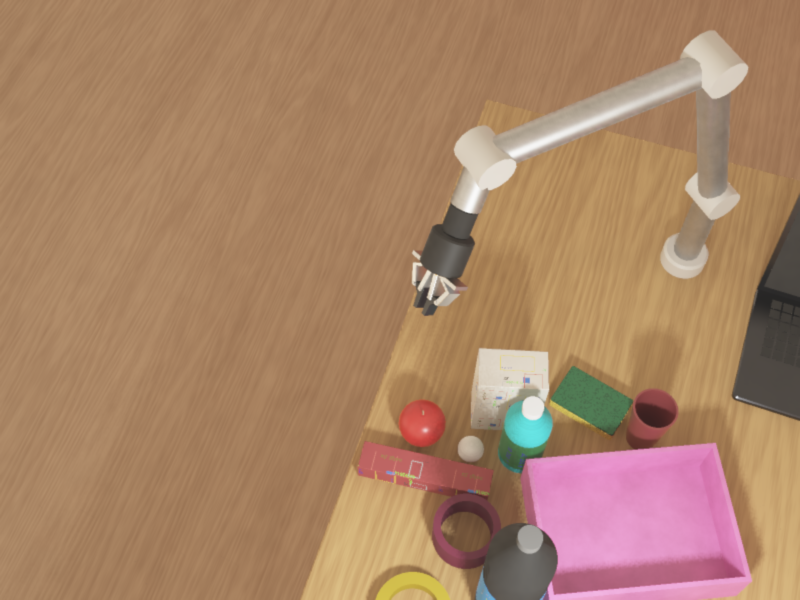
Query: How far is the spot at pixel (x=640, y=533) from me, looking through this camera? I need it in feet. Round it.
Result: Around 5 feet
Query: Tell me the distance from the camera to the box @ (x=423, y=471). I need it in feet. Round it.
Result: Around 5 feet
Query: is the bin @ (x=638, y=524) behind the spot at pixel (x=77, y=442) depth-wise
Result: No
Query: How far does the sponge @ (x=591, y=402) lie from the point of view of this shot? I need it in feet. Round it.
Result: Around 6 feet
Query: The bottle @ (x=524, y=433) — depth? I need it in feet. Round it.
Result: Around 5 feet
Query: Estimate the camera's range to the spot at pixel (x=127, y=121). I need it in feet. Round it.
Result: Around 10 feet
